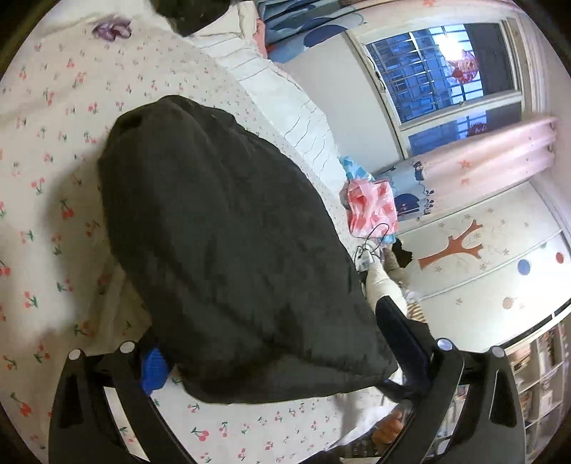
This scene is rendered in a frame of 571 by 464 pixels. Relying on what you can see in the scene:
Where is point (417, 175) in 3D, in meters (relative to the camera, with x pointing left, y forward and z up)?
(-0.792, 1.114, 0.386)

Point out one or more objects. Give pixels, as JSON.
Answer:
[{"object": "dark jacket", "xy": [228, 236]}, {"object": "bed", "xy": [43, 186]}]

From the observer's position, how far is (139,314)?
0.440ft

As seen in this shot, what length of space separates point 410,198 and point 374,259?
612 mm

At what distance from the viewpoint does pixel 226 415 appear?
0.517ft

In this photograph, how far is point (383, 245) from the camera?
1058 mm

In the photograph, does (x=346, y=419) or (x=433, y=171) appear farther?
(x=433, y=171)

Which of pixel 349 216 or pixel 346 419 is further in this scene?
pixel 349 216

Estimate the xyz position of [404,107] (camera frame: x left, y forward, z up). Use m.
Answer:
(-0.735, 1.036, 0.814)

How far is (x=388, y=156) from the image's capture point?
116.2 cm

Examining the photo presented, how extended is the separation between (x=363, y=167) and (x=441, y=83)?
2.735ft

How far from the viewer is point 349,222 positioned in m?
0.888

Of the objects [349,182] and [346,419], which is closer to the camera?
[346,419]

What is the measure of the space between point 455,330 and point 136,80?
1.803 metres

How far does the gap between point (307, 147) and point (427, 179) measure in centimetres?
87.9

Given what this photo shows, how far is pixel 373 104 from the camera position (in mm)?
928

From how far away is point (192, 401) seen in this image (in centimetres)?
13.8

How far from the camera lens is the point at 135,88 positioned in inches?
6.89
